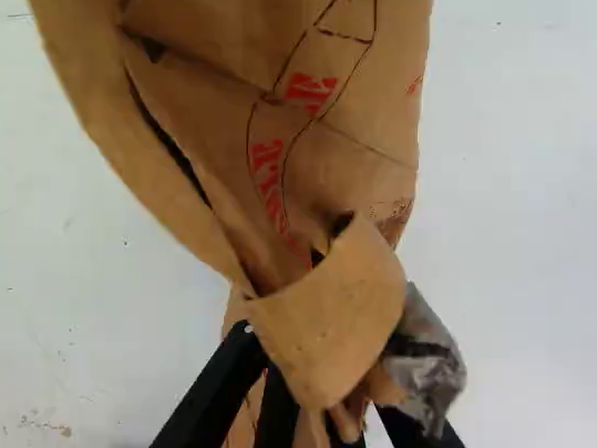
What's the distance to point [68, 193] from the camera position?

489 mm.

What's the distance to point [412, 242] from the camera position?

519 mm.

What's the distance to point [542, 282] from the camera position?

539 mm.

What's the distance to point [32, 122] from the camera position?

478 mm.

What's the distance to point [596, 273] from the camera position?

545 mm.

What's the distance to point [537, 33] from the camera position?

498 mm.

